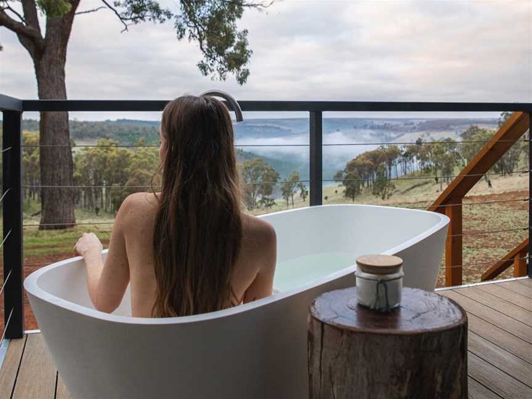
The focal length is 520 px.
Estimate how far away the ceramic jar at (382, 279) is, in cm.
103.0
